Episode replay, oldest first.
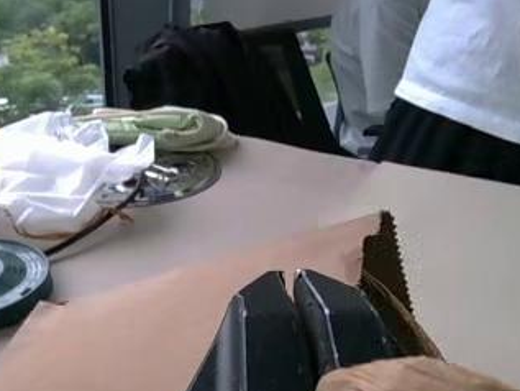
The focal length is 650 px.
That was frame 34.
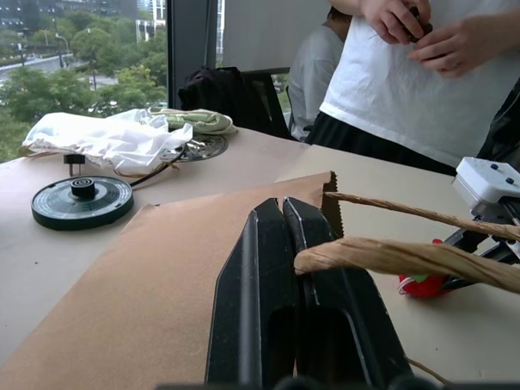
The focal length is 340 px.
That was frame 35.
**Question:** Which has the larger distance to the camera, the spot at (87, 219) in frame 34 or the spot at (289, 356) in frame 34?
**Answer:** Of the spot at (87, 219) in frame 34 and the spot at (289, 356) in frame 34, the one sitting further away is the spot at (87, 219) in frame 34.

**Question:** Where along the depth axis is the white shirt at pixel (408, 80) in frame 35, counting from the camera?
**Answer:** The depth of the white shirt at pixel (408, 80) in frame 35 is 26.3 inches.

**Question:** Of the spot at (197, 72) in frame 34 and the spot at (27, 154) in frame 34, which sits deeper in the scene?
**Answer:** Depth comparison of the spot at (197, 72) in frame 34 and the spot at (27, 154) in frame 34: the farther is the spot at (197, 72) in frame 34.

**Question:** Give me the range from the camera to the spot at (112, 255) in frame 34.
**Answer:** The distance from the camera to the spot at (112, 255) in frame 34 is 19.5 inches.

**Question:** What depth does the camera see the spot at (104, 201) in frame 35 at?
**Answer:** By my estimate, the spot at (104, 201) in frame 35 is 15.9 inches from the camera.

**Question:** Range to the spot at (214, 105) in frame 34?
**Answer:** The estimated depth of the spot at (214, 105) in frame 34 from the camera is 39.0 inches.

